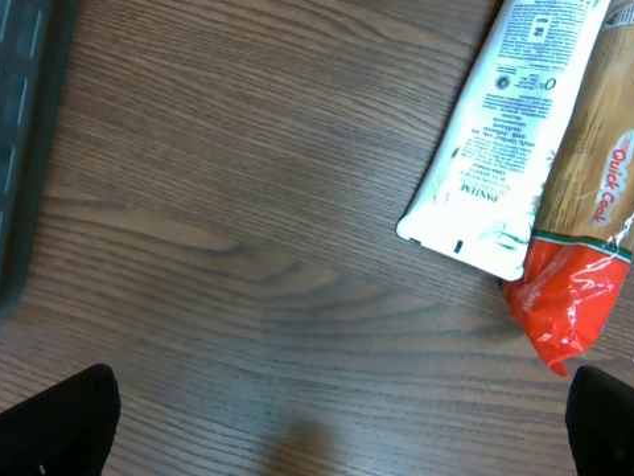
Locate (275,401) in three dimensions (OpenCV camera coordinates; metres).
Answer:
(-0.027, 0.107, 0.282)

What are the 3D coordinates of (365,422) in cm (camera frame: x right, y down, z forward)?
(3.2, 12.1, 27.9)

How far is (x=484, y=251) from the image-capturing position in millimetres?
241

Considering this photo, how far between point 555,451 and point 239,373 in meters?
0.213

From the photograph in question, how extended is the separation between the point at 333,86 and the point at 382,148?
0.162 feet

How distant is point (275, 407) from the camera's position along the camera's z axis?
28.3cm

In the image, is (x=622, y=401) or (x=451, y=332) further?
(x=451, y=332)

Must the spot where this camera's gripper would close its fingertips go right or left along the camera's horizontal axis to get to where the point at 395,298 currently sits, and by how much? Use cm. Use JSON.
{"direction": "right", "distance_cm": 4.7}

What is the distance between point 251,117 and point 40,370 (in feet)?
0.720

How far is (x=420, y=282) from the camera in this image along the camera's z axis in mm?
272

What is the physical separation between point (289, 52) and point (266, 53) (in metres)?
0.015

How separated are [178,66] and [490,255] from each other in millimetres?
223

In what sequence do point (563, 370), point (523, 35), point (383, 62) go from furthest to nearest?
point (383, 62)
point (523, 35)
point (563, 370)

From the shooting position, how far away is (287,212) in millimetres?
275

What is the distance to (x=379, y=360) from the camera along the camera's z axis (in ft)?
0.907

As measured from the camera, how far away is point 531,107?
0.733ft

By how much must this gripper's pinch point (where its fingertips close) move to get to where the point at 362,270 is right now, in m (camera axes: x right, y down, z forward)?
(0.026, -0.013, 0.179)

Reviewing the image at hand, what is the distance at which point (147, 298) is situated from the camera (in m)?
0.284

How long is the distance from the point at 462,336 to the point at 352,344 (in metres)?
0.072

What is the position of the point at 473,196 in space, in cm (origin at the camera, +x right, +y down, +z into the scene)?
(8.9, -2.4, 24.0)

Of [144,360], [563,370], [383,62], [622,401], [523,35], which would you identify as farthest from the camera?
[144,360]

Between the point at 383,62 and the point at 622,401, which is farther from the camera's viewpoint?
the point at 383,62

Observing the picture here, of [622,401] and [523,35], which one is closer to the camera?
[622,401]

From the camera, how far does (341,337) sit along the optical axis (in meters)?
0.277

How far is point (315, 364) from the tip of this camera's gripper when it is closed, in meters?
0.190

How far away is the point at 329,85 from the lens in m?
0.269

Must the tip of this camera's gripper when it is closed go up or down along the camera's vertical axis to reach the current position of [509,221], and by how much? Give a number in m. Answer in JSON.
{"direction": "up", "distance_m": 0.043}
